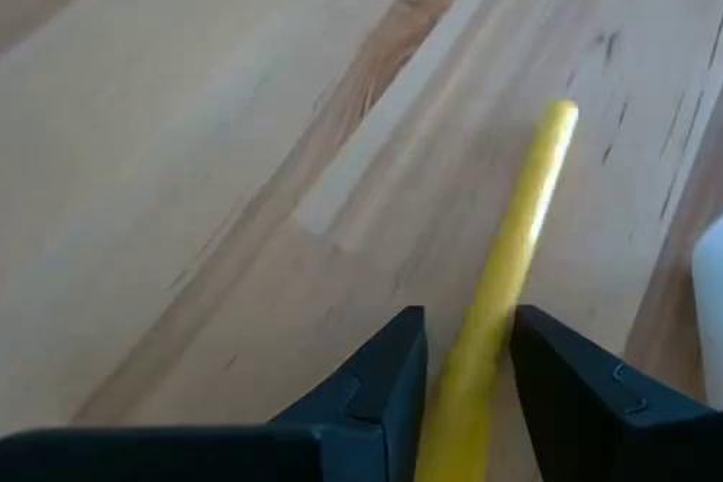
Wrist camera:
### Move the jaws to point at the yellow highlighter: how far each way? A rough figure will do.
left 0 centimetres, down 2 centimetres

